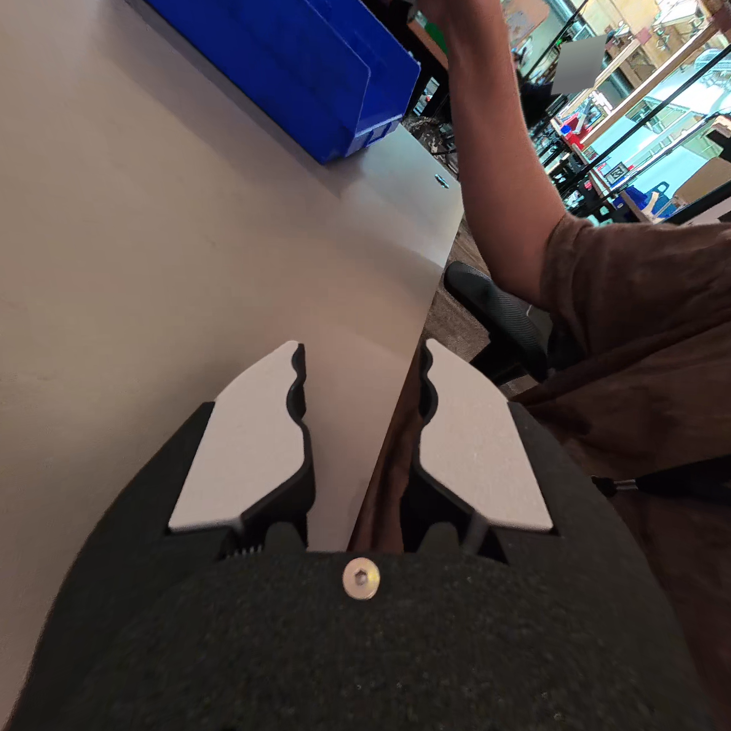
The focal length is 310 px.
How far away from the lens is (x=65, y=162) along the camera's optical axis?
18.8 cm

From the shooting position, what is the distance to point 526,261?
37.3 centimetres

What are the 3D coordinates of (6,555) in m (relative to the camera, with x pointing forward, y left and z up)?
(0.109, 0.127, -0.067)

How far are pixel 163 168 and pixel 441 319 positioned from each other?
1.572 m

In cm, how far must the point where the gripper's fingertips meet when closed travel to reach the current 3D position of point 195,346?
10.5

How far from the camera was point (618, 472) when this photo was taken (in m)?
0.268

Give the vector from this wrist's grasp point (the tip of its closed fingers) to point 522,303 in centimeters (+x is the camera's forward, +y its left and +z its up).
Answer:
(34.4, -25.0, 8.9)

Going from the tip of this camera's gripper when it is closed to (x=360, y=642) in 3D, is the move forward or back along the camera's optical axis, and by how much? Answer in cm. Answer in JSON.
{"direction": "back", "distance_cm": 10.1}

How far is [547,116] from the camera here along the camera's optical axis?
10.222ft

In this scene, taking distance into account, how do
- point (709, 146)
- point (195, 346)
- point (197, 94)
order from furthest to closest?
point (709, 146) → point (197, 94) → point (195, 346)

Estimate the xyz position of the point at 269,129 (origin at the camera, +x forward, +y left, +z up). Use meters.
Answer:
(0.332, 0.104, 0.256)

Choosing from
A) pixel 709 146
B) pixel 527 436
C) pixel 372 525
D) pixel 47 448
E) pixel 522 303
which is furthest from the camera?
pixel 709 146

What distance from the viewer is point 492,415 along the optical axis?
0.086m

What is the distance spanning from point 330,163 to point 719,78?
23.383 ft

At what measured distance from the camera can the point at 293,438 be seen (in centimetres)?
7.9

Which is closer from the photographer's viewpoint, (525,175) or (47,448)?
(47,448)

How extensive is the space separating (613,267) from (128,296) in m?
0.428

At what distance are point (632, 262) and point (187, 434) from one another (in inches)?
16.40

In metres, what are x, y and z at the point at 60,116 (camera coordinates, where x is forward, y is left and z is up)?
(0.200, 0.199, 0.162)

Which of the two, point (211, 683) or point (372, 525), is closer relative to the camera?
point (211, 683)

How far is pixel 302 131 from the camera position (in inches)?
13.25

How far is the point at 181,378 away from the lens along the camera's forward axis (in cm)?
16.8

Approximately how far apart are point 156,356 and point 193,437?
113mm

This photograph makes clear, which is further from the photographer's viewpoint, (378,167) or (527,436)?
(378,167)

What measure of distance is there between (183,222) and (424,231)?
31.7cm

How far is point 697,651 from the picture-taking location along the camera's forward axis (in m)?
0.171

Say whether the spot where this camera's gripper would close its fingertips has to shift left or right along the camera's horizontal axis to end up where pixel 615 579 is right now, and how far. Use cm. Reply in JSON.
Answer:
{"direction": "right", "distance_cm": 4.4}
